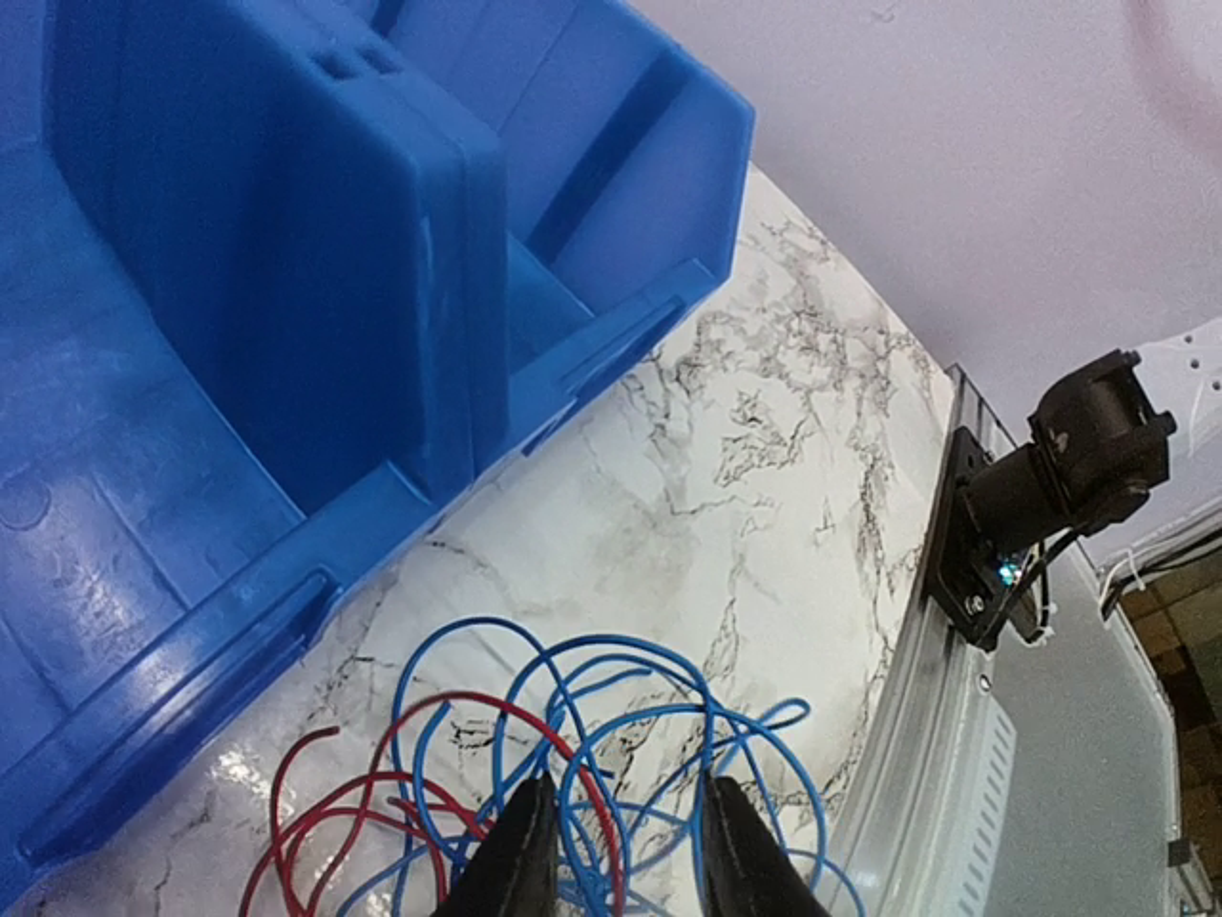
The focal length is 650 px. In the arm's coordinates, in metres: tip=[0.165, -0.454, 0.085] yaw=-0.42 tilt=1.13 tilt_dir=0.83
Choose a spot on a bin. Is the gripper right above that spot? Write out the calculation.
Bin: pixel (287, 285)
Spot straight below the gripper: (464, 821)
Error right in the picture ≈ -0.075 m
Error up in the picture ≈ 0.088 m
Picture right, in the arm's axes = (cos(yaw), sin(yaw)) = (cos(-0.42), sin(-0.42)) = (0.913, -0.408)
Picture up, in the arm's axes = (-sin(yaw), cos(yaw)) = (0.408, 0.913)
Move = error right × picture right + error up × picture up = -0.075 × (0.913, -0.408) + 0.088 × (0.408, 0.913) = (-0.033, 0.111) m
Target = tip + move = (0.165, -0.454) + (-0.033, 0.111) = (0.132, -0.343) m
Length of the move = √((-0.033)² + 0.111²) = 0.116 m
Lined up (within 0.02 m)? 0.116 ≥ 0.02, so no
